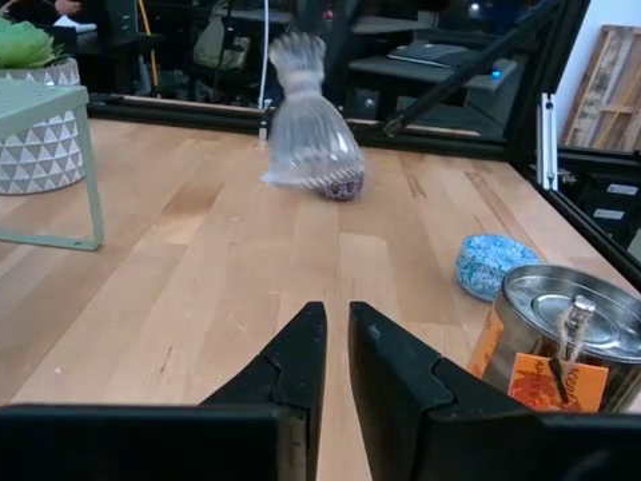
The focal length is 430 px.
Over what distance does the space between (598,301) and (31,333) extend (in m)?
0.352

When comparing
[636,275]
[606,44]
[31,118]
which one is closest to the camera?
[31,118]

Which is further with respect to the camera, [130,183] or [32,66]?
[130,183]

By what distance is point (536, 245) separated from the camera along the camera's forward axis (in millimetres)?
489

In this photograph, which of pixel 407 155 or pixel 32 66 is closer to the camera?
pixel 32 66

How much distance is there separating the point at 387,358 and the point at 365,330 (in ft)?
0.044

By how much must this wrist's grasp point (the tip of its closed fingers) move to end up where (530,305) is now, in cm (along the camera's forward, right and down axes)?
(12.2, 10.6, 1.4)

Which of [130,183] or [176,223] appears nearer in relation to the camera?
[176,223]

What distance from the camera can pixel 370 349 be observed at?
83mm

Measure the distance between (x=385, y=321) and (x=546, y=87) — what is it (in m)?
0.718

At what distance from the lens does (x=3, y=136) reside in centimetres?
24.2

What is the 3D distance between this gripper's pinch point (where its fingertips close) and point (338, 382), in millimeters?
188

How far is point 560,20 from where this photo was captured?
0.635 m

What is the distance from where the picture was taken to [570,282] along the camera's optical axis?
0.814 feet

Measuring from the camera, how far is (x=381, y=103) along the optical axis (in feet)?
3.807

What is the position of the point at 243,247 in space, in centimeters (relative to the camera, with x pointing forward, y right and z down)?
(41.3, -7.4, 0.7)

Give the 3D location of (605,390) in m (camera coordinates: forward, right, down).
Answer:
(0.206, 0.132, 0.070)

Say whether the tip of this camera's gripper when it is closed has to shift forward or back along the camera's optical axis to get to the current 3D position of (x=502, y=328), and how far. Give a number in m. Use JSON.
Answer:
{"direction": "forward", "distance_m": 0.122}

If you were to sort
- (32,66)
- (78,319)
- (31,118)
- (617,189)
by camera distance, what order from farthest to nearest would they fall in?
(617,189) → (32,66) → (78,319) → (31,118)

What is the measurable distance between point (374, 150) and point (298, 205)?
0.904 ft

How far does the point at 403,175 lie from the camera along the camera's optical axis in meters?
0.636

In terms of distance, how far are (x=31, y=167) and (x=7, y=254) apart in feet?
0.419

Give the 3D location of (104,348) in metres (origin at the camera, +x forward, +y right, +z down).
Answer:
(0.281, -0.146, 0.073)

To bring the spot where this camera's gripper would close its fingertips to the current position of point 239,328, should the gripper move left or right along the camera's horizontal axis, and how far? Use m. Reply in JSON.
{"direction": "left", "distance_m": 0.063}

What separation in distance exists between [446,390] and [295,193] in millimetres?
485

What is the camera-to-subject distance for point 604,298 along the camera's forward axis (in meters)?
0.241

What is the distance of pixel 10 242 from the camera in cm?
37.3
